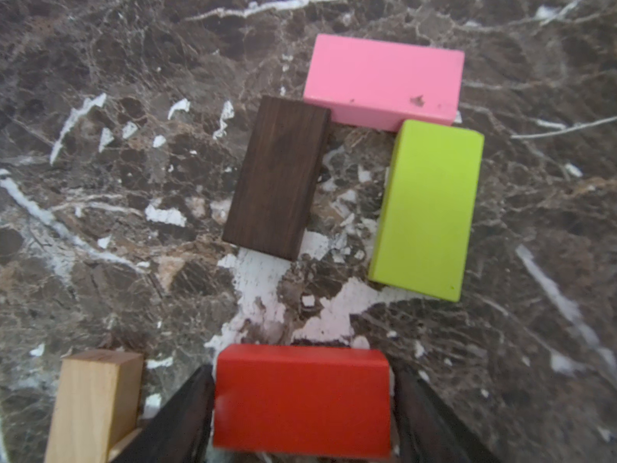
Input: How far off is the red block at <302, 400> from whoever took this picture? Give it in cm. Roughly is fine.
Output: The camera is 9cm from the red block at <302, 400>.
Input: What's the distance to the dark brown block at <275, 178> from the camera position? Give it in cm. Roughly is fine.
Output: Estimated at 10cm.
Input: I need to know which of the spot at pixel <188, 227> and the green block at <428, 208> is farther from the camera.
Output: Farther: the spot at pixel <188, 227>
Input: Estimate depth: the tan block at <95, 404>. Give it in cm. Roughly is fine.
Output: 10cm or so.
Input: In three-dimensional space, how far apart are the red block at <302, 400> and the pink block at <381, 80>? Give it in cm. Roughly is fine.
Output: ~12cm
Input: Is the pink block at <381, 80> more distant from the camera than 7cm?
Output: yes
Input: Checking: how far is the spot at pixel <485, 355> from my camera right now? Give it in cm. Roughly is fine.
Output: I'd say 10cm.
